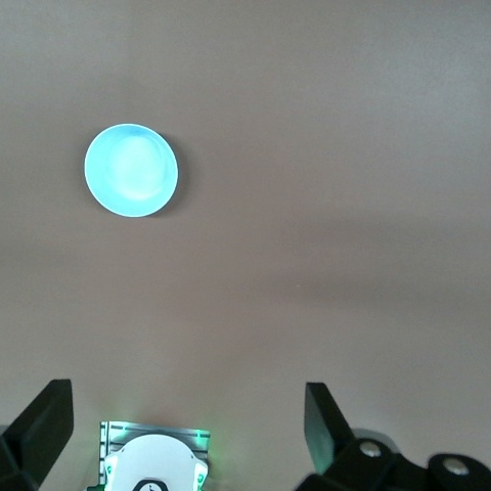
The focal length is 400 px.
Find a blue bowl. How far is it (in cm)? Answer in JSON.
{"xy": [130, 164], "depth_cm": 54.7}
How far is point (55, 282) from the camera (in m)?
0.608
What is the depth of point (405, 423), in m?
0.703
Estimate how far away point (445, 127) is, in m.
0.534
